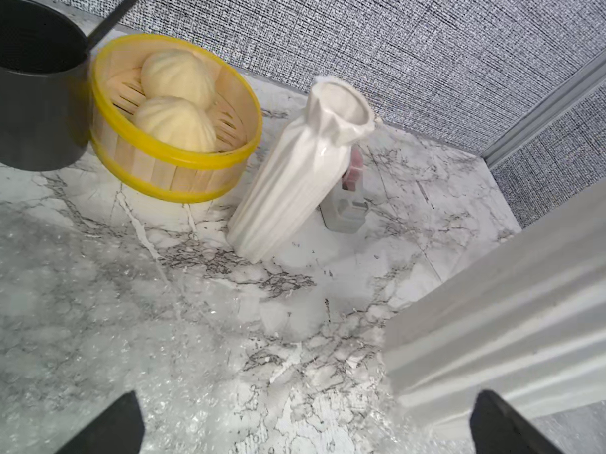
How far is the yellow steamer basket at (174, 169) from where the picture was taken, in cm? Answer: 29.6
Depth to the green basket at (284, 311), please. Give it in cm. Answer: not in frame
please estimate depth for the black mug at (20, 86)
Give it in cm. Answer: 21.7
Let me know the depth of the small vase at (293, 173). Give it in cm. Answer: 25.0
